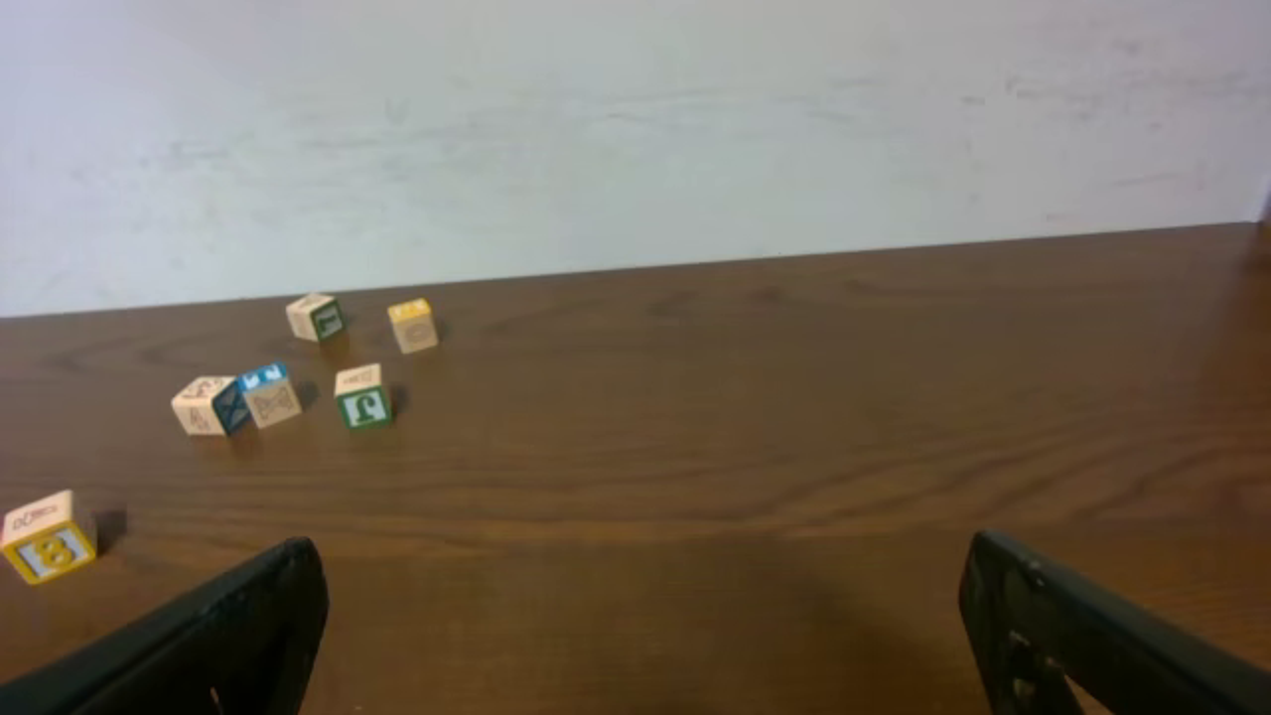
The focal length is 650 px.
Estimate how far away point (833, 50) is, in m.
0.519
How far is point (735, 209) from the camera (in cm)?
58.5
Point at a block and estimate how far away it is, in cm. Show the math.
Location: (50, 533)
Endpoints: (34, 504), (63, 575)
Size in pixels = √((63 − 34)² + (575 − 504)²) = 77 px
True size ≈ 4.1 cm
Depth = focal length × true size / size in pixels = 650 × 4.1 / 77 = 34.6 cm
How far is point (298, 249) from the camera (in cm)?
60.8
